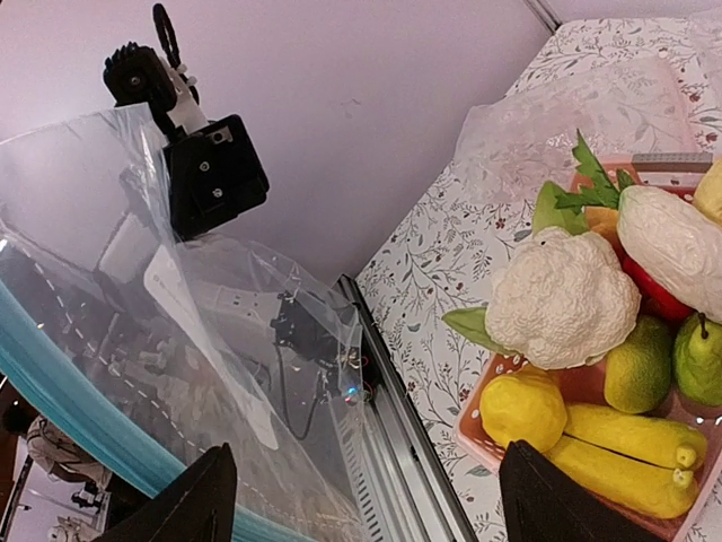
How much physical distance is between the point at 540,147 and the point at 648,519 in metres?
0.488

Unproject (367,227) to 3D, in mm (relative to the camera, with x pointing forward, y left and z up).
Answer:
(779, -8, 84)

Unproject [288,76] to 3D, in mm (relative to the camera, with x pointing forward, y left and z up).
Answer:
(613, 132, 340)

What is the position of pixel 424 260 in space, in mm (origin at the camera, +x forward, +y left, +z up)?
(613, -99, 14)

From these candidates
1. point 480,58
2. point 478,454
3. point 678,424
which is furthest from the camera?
point 480,58

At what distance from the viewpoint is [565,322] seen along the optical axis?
0.722 feet

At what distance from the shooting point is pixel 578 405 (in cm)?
27.1

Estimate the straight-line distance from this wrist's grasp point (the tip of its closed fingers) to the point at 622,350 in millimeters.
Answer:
223

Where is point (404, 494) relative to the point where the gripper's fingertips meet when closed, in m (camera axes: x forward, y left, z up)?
(0.306, -0.047, -0.212)

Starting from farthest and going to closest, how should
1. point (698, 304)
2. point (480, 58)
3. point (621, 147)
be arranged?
1. point (480, 58)
2. point (621, 147)
3. point (698, 304)

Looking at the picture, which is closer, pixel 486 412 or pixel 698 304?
pixel 698 304

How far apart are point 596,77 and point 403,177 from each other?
0.415m

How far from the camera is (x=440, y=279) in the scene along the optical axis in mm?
557

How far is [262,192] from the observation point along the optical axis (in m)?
0.268

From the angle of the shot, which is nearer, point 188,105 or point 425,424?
point 188,105

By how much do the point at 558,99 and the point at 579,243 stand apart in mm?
407

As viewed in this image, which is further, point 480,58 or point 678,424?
point 480,58

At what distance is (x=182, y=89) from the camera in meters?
0.226

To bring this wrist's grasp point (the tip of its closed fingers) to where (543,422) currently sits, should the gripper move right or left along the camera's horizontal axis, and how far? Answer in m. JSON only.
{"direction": "right", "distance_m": 0.129}

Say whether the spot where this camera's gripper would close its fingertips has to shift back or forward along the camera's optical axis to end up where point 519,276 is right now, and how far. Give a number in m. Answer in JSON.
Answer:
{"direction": "forward", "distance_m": 0.158}

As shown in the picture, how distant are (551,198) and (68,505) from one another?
4.309 m

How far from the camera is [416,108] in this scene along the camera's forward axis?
2.288ft

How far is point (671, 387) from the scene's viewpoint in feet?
0.757

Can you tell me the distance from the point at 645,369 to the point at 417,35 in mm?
671

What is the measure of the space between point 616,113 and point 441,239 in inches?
13.08

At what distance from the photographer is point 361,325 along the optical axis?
0.656 metres

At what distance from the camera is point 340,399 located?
589 millimetres
